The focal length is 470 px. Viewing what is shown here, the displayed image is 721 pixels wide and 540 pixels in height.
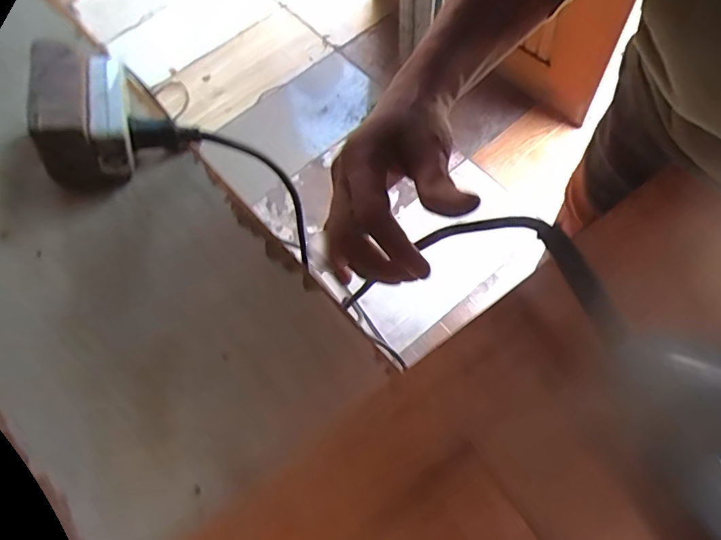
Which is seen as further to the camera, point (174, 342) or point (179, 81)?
point (179, 81)

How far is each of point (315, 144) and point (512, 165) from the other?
59.2 cm

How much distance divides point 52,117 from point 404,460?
0.28 metres

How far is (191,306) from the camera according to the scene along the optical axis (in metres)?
0.30

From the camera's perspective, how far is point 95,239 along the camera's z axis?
0.32 metres

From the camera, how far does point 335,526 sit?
0.23 m

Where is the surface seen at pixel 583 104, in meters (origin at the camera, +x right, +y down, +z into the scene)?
(0.617, -0.458, 1.311)

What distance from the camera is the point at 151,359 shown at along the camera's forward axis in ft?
0.94

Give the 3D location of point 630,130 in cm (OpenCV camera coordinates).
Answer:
(30.9, -16.0, 54.3)

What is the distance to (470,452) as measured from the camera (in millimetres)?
237

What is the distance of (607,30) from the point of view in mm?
1039

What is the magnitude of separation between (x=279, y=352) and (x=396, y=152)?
0.14 meters

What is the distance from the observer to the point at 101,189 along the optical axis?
0.34 m

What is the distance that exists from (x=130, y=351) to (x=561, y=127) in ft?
4.63

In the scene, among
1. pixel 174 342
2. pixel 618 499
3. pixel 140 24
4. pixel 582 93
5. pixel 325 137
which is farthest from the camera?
pixel 140 24

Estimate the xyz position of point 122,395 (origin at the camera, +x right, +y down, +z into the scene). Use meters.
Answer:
(-0.140, 0.074, 0.279)

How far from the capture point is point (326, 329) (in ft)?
0.97

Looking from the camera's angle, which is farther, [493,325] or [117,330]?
[117,330]

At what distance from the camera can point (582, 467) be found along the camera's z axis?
0.758 feet

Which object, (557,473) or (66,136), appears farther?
(66,136)

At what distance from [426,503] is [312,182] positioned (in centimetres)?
123.4

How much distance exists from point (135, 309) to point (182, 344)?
4.0 centimetres

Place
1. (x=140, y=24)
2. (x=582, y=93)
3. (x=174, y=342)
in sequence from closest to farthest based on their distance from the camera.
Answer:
(x=174, y=342)
(x=582, y=93)
(x=140, y=24)
